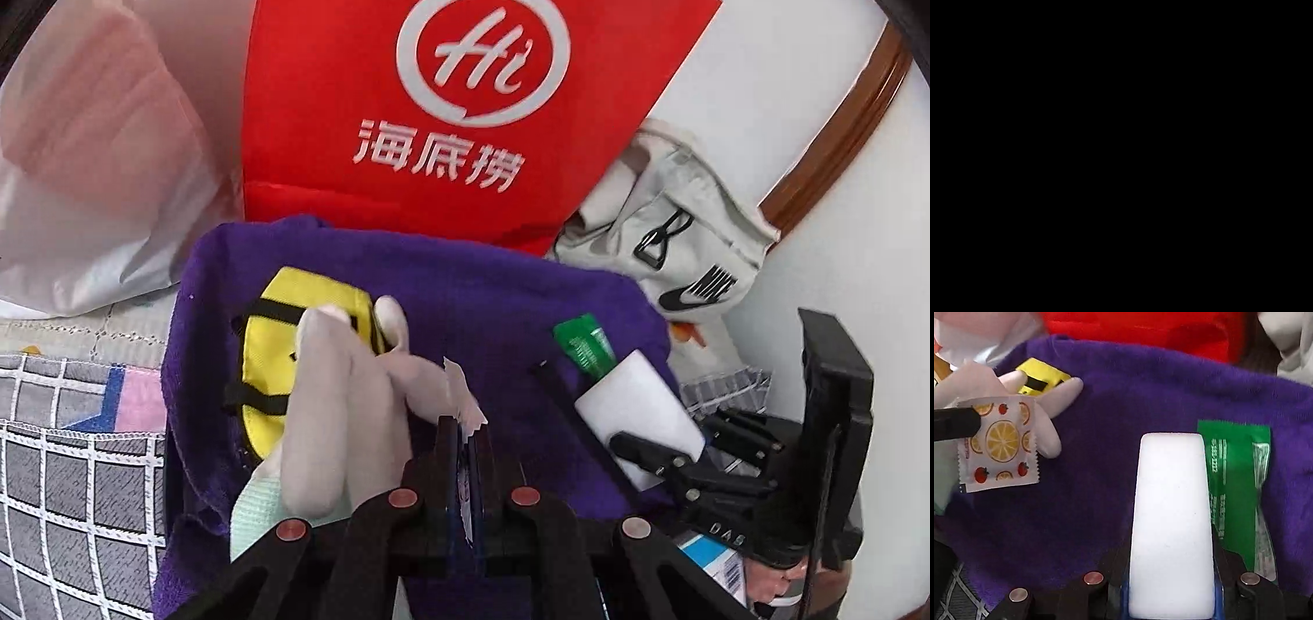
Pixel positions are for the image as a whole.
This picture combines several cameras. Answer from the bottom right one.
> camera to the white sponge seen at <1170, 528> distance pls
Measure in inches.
Approx. 3.5 inches.
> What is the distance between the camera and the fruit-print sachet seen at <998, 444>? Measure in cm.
Approx. 15.5 centimetres.
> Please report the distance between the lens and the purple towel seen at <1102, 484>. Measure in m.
Approx. 0.174 metres.
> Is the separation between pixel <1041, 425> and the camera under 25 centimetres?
Yes.
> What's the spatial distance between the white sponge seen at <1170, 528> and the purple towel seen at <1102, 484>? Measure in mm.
Approx. 92 millimetres.
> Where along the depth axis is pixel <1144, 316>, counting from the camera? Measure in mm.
Approx. 181 millimetres.
